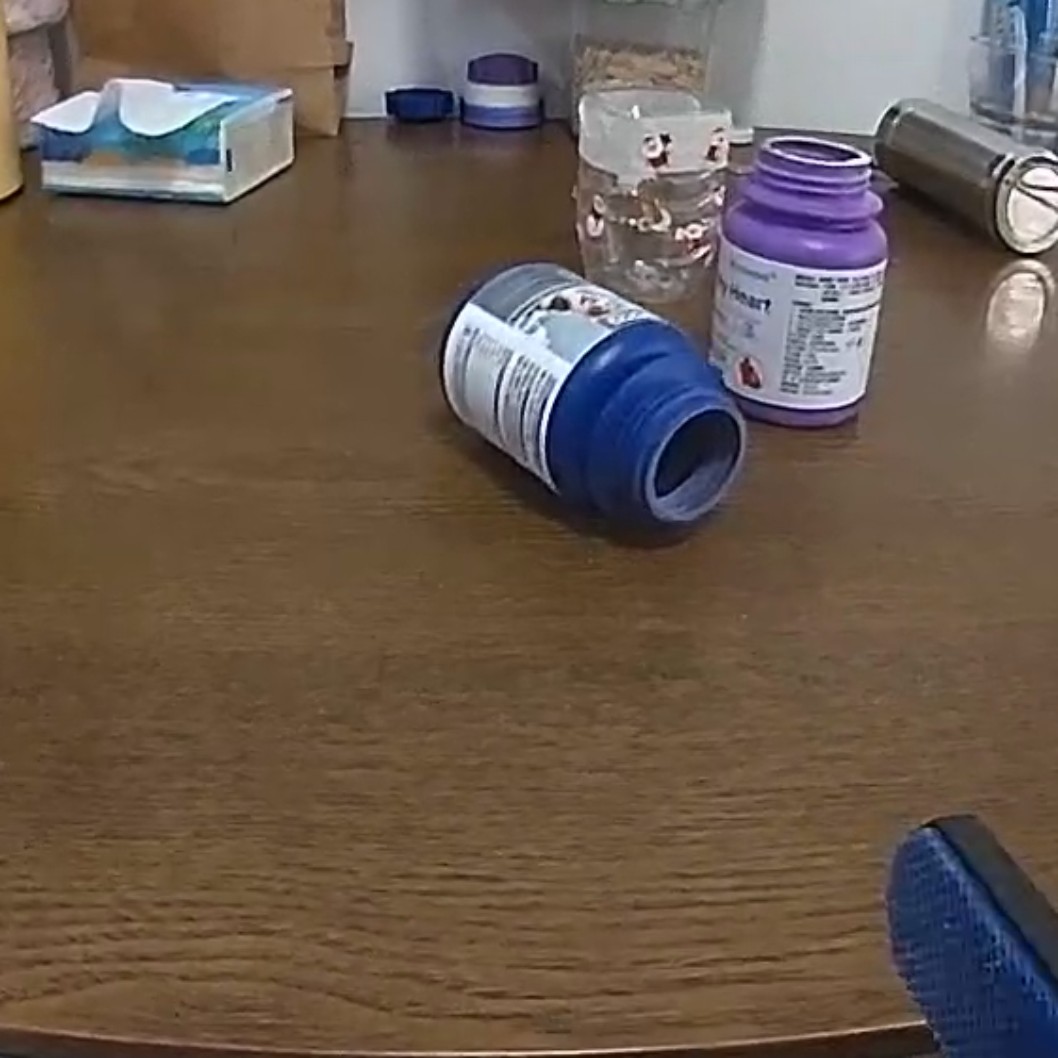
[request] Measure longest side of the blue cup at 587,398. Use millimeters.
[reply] 104 millimeters
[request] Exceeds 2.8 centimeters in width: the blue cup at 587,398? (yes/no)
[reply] yes
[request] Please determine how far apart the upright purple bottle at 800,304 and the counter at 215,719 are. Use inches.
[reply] 9.8 inches
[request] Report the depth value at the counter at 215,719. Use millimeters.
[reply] 288 millimeters
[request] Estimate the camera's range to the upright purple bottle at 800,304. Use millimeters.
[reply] 394 millimeters
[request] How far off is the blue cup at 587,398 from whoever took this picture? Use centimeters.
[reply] 33.3 centimeters
